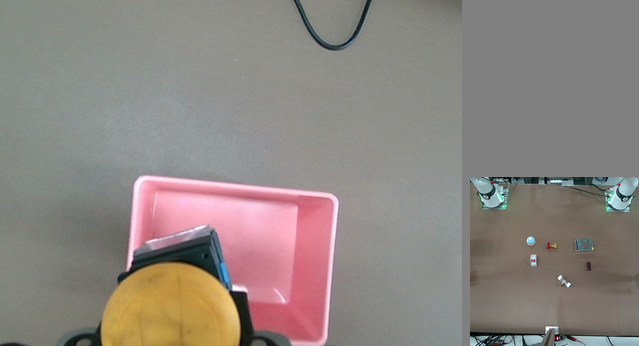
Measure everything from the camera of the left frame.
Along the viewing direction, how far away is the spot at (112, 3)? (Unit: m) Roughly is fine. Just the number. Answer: 0.34
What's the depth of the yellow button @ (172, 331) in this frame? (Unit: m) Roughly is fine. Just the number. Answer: 0.11
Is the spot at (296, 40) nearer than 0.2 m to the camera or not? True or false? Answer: False
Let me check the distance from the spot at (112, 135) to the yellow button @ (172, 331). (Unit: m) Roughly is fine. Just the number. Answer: 0.25
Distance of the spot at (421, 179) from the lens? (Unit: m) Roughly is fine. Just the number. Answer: 0.36
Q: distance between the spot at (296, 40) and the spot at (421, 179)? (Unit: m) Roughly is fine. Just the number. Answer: 0.17
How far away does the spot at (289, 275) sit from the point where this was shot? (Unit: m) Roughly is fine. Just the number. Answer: 0.35
